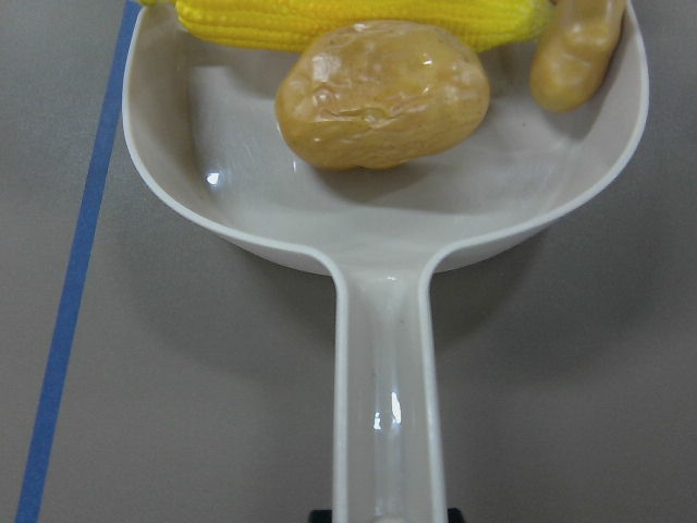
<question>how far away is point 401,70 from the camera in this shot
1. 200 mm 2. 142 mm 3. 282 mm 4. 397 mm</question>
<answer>1. 200 mm</answer>
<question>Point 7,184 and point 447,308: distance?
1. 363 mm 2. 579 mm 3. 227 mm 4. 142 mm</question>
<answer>3. 227 mm</answer>
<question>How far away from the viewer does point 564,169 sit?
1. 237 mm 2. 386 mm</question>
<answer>1. 237 mm</answer>
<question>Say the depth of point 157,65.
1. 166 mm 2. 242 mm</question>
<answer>2. 242 mm</answer>
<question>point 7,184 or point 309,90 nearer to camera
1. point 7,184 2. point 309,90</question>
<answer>2. point 309,90</answer>
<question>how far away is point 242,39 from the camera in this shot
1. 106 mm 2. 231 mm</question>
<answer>2. 231 mm</answer>
